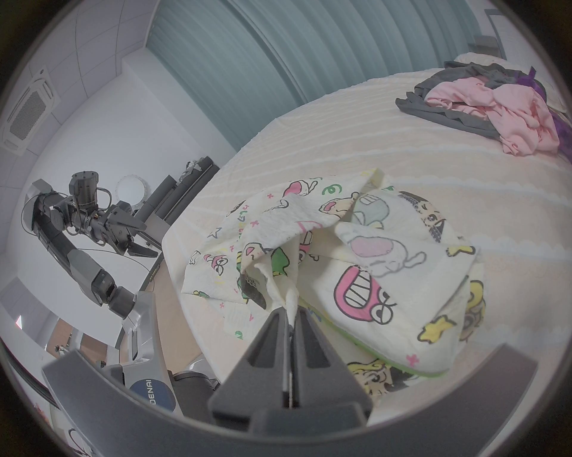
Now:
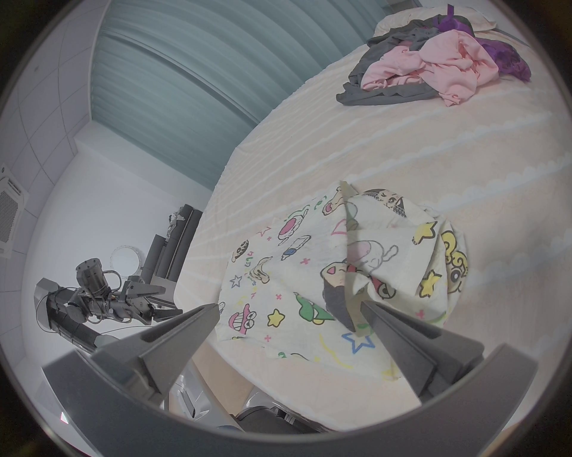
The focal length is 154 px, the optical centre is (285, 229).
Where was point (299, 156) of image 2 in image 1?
[338, 142]
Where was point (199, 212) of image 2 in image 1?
[217, 168]
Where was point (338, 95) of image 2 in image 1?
[398, 100]
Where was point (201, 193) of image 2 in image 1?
[227, 152]
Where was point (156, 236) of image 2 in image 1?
[168, 177]
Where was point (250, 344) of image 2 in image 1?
[212, 309]
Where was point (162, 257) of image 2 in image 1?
[167, 198]
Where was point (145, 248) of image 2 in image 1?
[154, 184]
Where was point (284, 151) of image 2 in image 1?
[324, 134]
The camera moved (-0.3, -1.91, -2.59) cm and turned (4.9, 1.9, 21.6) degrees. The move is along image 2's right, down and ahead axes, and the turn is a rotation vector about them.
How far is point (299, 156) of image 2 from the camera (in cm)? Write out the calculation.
Match in image 1: (338, 142)
Lens distortion: too large to triangulate
Depth by eye ≈ 35.8 cm
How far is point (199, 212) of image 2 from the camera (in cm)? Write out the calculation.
Match in image 1: (217, 168)
Lens distortion: too large to triangulate
Depth by eye ≈ 235.1 cm
